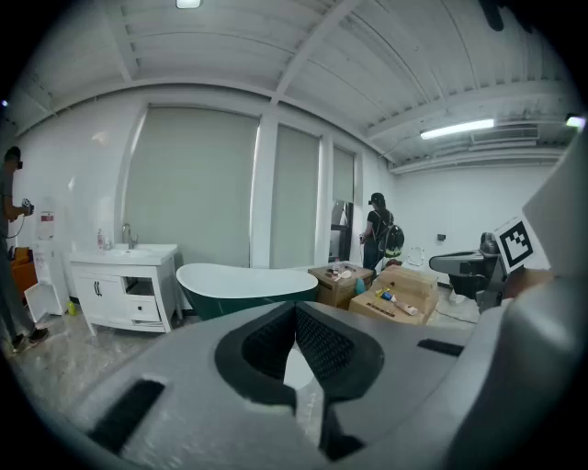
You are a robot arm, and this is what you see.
Prompt: Where along the depth axis is pixel (335, 293), counting from the camera (m)? Just the number.
Response: 1.23

Prompt: Find the distance between pixel (416, 251) and the camera. I need it in m. Just the number.
Response: 2.34

Prompt: Please report the distance between the lens and pixel (334, 116). I need it in m. Just the number.
Response: 1.70

Prompt: What's the distance to pixel (228, 126) from the camera position (m)? Just the number.
Response: 1.40

Prompt: Is the distance from the camera to pixel (315, 122) smaller than the distance from the camera to pixel (185, 184)? Answer yes or no.
Response: No.

Prompt: please estimate depth for pixel (281, 259)
I need it in m. Just the number.
Response: 1.93

Prompt: Please estimate how far pixel (335, 293) lies from pixel (334, 116). I need it in m. Just the number.
Response: 2.45

